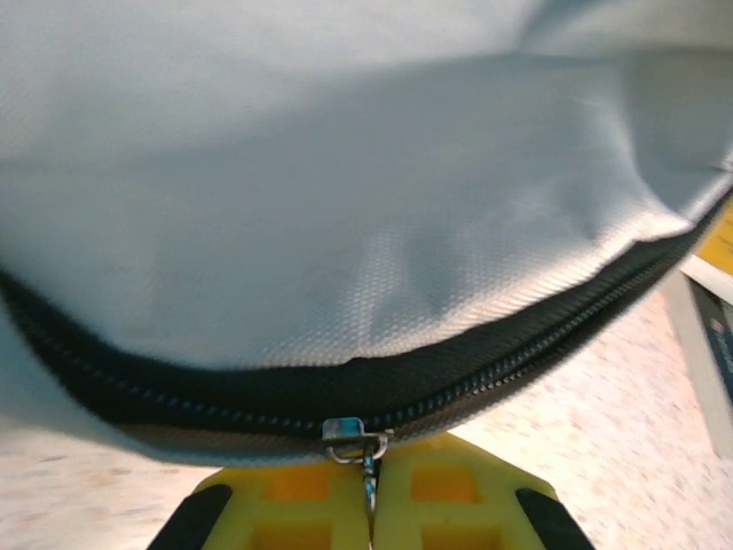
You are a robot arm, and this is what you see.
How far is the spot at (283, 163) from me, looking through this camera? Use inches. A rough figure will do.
Roughly 6 inches from the viewpoint.

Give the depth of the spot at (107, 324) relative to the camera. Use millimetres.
Its depth is about 119 millimetres.

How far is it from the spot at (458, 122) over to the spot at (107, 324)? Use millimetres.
About 135 millimetres, straight-line.

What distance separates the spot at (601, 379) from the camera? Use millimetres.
226 millimetres from the camera.

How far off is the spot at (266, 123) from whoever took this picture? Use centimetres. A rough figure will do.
I'd say 15 centimetres.

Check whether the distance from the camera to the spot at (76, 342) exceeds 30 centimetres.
Nope.

